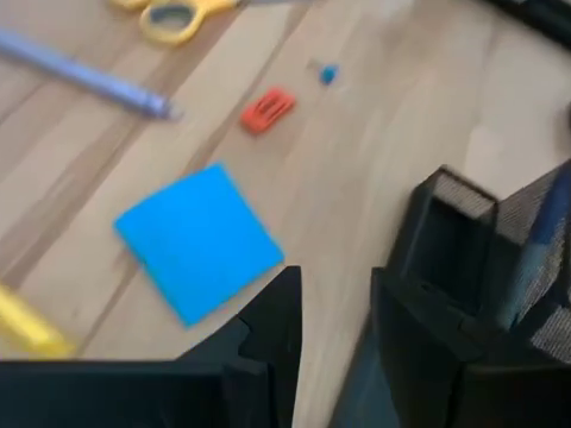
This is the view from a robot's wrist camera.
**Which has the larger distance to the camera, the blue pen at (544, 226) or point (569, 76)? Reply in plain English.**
Out of the blue pen at (544, 226) and point (569, 76), the one further from the camera is point (569, 76).

